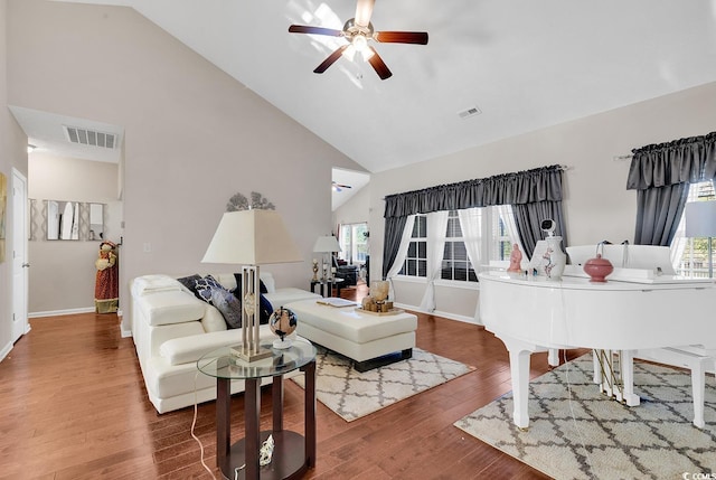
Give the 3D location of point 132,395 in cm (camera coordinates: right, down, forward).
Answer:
(-182, 126, 271)

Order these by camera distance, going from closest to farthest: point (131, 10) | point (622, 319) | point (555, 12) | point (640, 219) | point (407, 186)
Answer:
point (622, 319)
point (555, 12)
point (640, 219)
point (131, 10)
point (407, 186)

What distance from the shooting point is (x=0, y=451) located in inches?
77.4

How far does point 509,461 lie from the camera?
6.30 feet

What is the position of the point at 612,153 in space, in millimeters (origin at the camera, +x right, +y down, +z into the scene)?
(2897, -980, 3814)

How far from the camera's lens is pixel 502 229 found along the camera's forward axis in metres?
4.98

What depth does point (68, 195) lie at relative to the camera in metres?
5.77

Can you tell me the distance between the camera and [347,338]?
3246mm

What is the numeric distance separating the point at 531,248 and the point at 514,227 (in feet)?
1.32

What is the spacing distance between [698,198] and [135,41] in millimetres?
6775

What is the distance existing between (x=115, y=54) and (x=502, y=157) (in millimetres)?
5374

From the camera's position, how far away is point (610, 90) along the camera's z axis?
11.8 ft

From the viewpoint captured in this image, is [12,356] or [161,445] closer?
[161,445]

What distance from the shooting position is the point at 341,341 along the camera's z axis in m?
3.32

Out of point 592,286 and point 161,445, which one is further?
point 161,445

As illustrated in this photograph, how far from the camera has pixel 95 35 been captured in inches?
166

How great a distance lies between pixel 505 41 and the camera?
3.38 m

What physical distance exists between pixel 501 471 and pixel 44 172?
749 centimetres

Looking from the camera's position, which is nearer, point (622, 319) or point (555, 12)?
point (622, 319)

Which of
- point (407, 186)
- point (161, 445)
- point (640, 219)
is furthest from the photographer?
point (407, 186)

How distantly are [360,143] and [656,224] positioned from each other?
4290mm

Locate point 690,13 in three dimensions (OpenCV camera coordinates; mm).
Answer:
(2686, -1824, 2705)

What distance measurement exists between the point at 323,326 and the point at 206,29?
4146 mm
